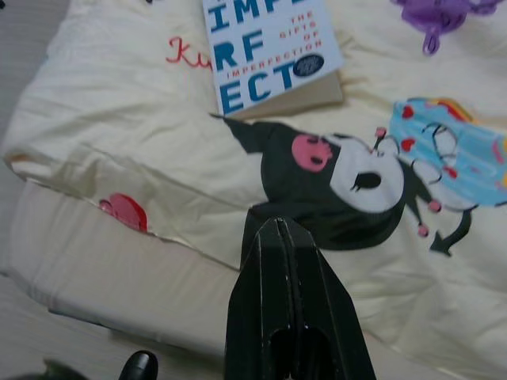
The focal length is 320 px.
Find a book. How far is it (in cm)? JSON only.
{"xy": [264, 51], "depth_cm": 36.2}
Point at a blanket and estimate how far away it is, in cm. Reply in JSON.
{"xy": [158, 151], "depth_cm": 30.0}
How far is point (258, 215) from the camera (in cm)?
28.9
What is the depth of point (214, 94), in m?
0.36
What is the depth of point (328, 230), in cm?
28.2
